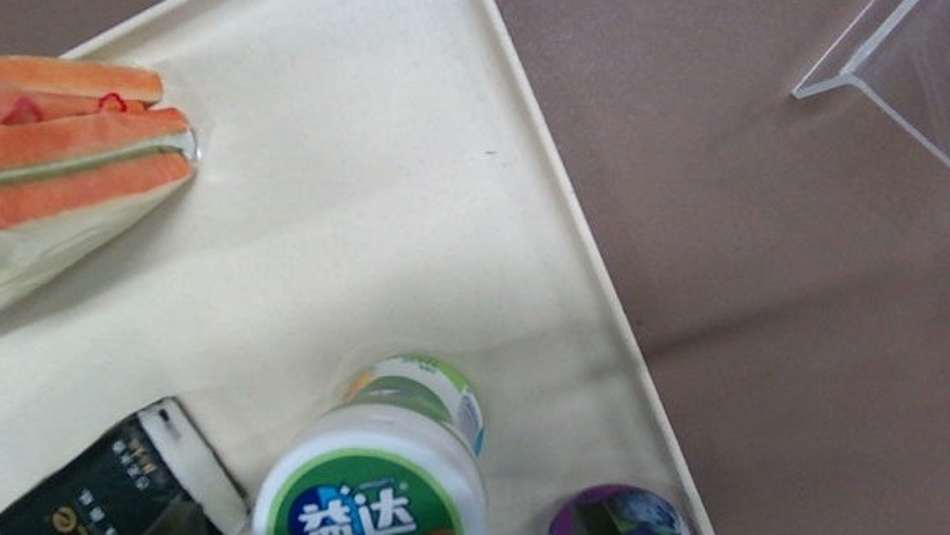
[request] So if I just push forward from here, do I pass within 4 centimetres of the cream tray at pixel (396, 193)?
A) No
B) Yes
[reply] A
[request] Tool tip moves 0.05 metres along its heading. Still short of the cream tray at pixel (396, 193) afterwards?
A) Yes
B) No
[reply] A
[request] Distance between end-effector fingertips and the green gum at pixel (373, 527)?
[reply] 1.4 centimetres
